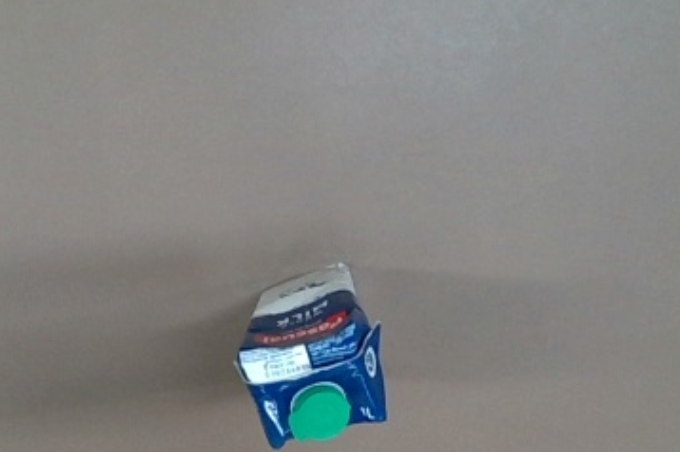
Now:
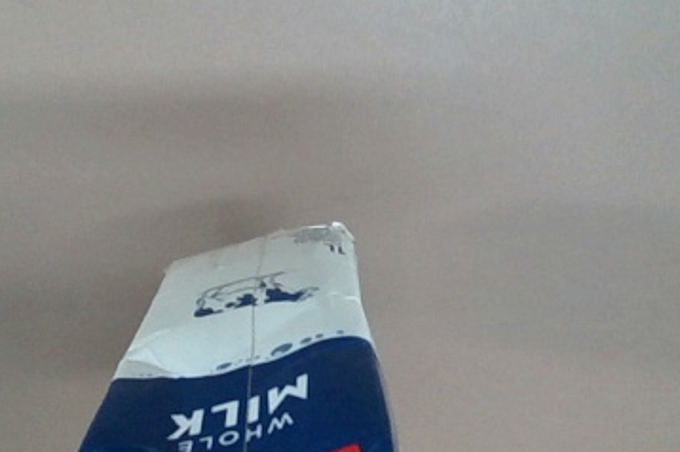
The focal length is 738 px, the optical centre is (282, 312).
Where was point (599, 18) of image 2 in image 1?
[594, 0]
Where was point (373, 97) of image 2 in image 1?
[434, 73]
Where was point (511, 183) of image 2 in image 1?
[543, 128]
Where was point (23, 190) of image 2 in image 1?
[172, 169]
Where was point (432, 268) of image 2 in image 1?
[489, 201]
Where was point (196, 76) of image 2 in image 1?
[302, 70]
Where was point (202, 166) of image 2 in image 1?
[308, 137]
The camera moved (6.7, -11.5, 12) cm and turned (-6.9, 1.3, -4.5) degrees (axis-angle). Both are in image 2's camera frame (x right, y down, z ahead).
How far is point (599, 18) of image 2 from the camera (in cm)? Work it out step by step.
Match in image 1: (594, 0)
Lens distortion: small
Without the rotation = (594, 0) rotated by (6.9, -1.3, 4.5) degrees = (620, -80)
Disparity in y = -80 − 18 = -98 px
Pixels from centre = -80 − 312 = -392 px
Depth = (focal length × move down − pixels from centre × move ahead) ÷ disparity = (738 × (-11.5) − (-392) × 12) ÷ (-98) = (-8487 − (-4704)) ÷ (-98) = -3783 ÷ (-98) = 38.6 cm
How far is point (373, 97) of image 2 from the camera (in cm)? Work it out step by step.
Match in image 1: (434, 73)
Lens distortion: small
Without the rotation = (434, 73) rotated by (6.9, -1.3, 4.5) degrees = (446, -15)
Disparity in y = -15 − 97 = -112 px
Pixels from centre = -15 − 312 = -327 px
Depth = (focal length × move down − pixels from centre × move ahead) ÷ disparity = (738 × (-11.5) − (-327) × 12) ÷ (-112) = (-8487 − (-3924)) ÷ (-112) = -4563 ÷ (-112) = 40.7 cm
